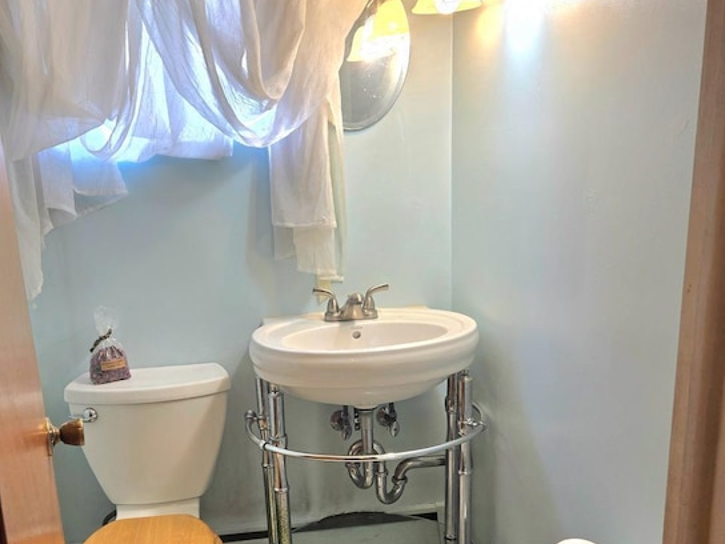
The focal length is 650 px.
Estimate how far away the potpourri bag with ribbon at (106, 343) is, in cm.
183.9
